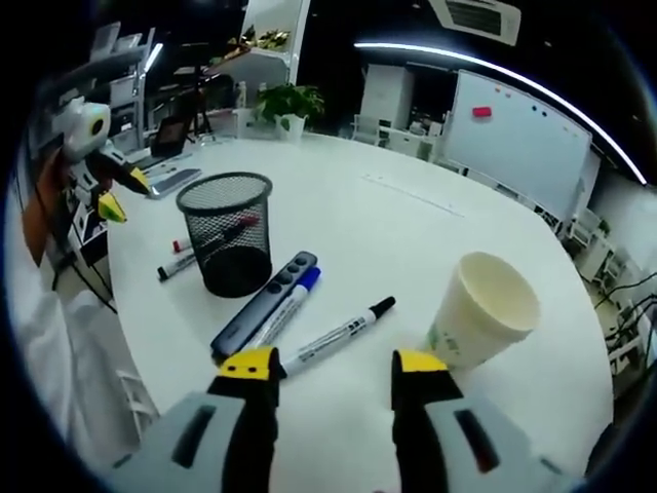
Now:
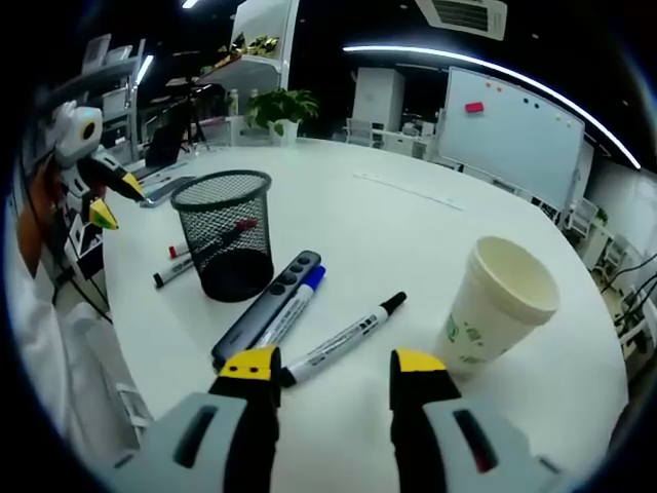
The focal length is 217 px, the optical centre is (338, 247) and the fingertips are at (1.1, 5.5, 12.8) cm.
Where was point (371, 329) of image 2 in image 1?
[358, 330]
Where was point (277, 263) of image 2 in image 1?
[275, 262]
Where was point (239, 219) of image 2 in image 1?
[241, 217]
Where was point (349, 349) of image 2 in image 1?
[338, 347]
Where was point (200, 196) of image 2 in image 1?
[205, 199]
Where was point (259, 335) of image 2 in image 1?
[255, 330]
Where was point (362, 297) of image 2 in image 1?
[354, 298]
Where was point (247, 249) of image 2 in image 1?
[247, 246]
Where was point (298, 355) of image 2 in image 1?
[290, 351]
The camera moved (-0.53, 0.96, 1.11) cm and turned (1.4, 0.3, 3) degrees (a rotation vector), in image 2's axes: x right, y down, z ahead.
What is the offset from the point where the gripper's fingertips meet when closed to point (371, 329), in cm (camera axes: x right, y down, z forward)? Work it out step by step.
In image 1: (358, 330)
Lens distortion: small
Without the rotation = (358, 330) rotated by (-1.4, -0.3, -3) degrees = (362, 335)
Parallax in x = 362 - 371 = -9 px, too small to triangulate
Depth by eye: about 16.3 cm
Right of the camera: about 2.6 cm
Down from the camera: about 6.6 cm
From the fingertips = (right, down, depth) - fingertips = (2.6, 6.6, 16.3) - (1.1, 5.5, 12.8) = (1.5, 1.1, 3.5) cm
Would the fingertips close on that exact spot? no
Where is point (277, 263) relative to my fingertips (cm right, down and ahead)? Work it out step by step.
In image 1: (275, 262)
Lens distortion: small
Without the rotation = (275, 262) rotated by (-1.4, -0.3, -3) degrees = (275, 271)
Parallax in y = 271 - 263 = 8 px, too small to triangulate
Depth by eye: about 23.3 cm
Right of the camera: about -6.7 cm
Down from the camera: about 1.8 cm
From the fingertips = (right, down, depth) - fingertips = (-6.7, 1.8, 23.3) - (1.1, 5.5, 12.8) = (-7.8, -3.7, 10.5) cm
Would the fingertips close on that exact spot? no
